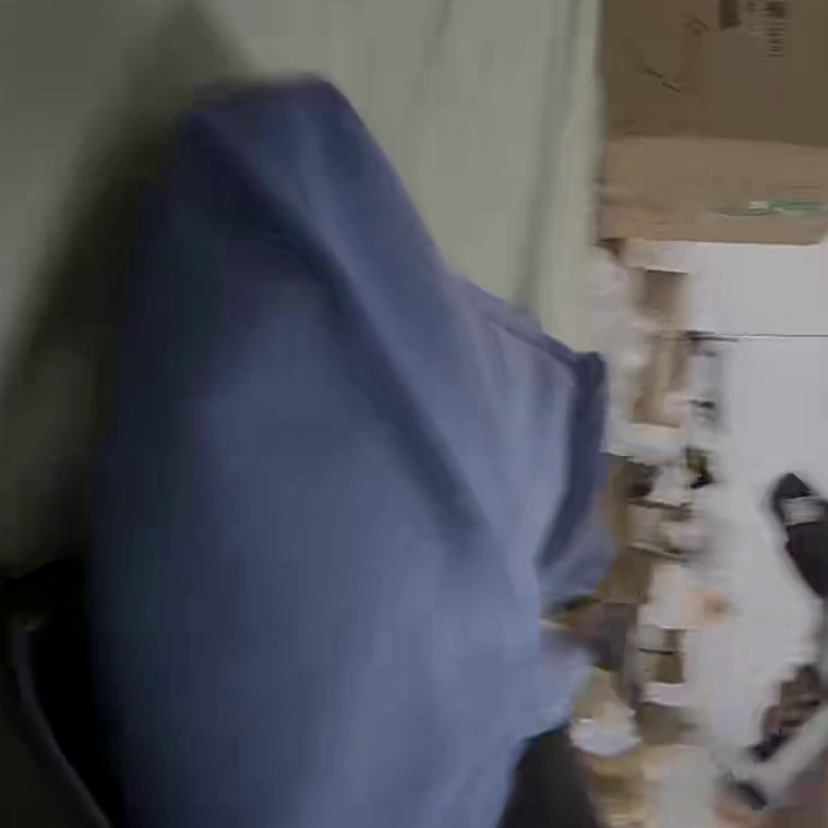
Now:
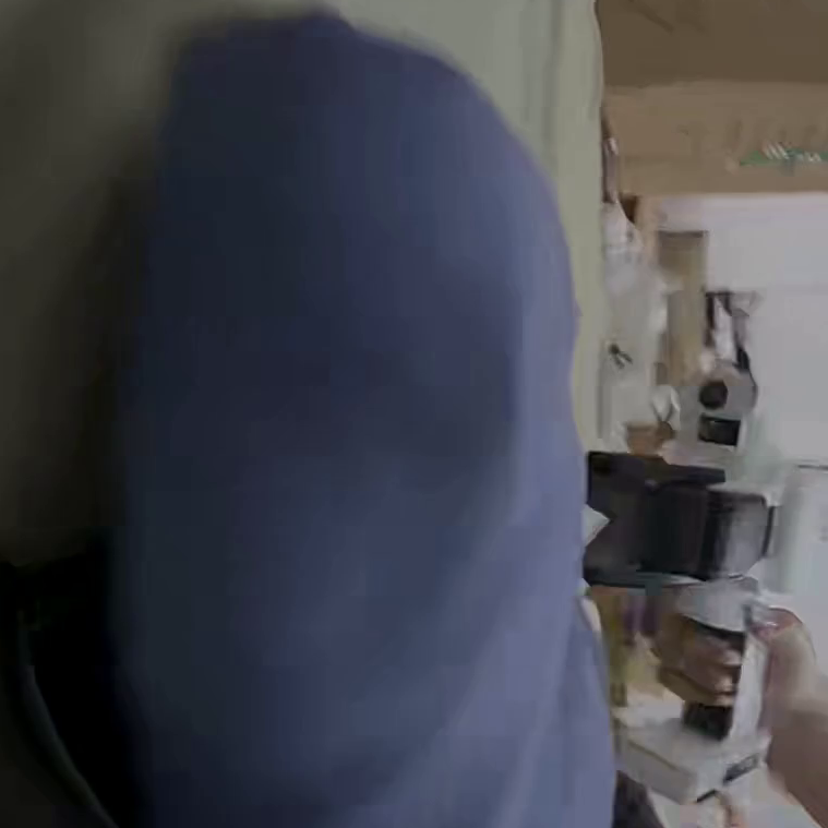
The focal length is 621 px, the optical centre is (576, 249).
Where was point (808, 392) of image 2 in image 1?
[777, 434]
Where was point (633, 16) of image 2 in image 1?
[632, 68]
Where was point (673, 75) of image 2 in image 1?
[666, 127]
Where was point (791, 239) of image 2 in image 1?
[769, 285]
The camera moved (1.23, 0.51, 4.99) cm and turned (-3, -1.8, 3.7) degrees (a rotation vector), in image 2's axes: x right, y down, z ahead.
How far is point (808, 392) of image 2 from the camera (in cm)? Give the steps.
Match in image 1: (777, 434)
Lens distortion: too large to triangulate
Estimated depth ≈ 205.1 cm
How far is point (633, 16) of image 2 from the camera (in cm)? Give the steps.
Match in image 1: (632, 68)
Lens distortion: too large to triangulate
Estimated depth ≈ 82.7 cm
